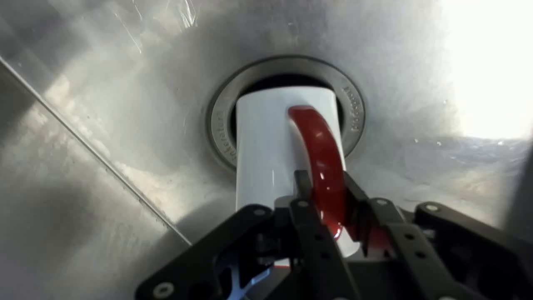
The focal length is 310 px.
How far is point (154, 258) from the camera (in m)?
0.267
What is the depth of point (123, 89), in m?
0.198
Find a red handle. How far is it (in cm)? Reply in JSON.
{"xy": [311, 124], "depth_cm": 15.6}
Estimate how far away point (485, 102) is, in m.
0.213
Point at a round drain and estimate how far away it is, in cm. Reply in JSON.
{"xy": [278, 72], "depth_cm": 19.5}
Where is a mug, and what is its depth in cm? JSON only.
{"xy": [287, 118], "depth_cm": 18.2}
